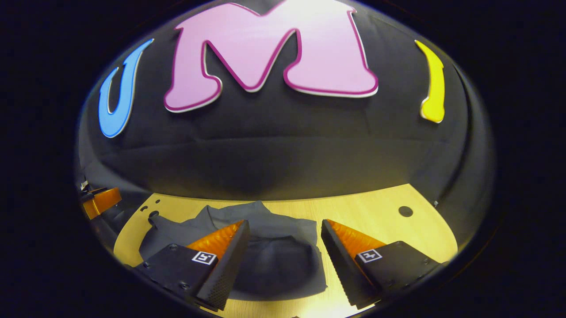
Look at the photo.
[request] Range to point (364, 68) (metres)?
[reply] 0.149 m
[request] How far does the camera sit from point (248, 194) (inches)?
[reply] 14.6 in
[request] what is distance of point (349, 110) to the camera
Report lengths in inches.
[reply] 8.1 in
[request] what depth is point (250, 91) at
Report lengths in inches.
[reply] 7.0 in
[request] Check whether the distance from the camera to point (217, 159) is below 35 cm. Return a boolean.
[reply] true
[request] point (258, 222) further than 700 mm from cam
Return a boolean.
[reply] false
